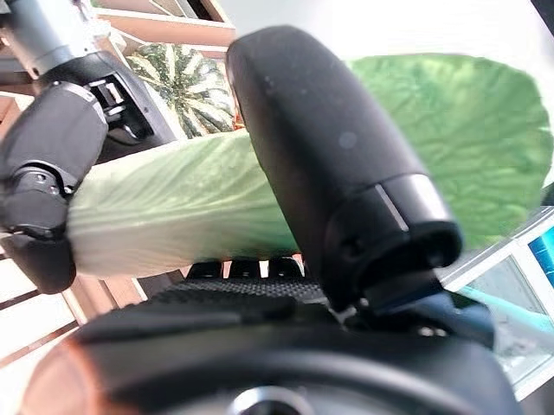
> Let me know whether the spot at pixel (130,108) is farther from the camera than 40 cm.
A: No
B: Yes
A
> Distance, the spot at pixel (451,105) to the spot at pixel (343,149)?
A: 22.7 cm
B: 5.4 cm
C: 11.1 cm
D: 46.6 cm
B
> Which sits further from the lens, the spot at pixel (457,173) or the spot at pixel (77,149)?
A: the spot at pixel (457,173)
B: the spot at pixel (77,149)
B
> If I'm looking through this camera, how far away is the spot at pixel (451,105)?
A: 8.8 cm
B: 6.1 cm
A
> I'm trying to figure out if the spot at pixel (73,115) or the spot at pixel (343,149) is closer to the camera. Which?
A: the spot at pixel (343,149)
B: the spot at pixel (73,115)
A
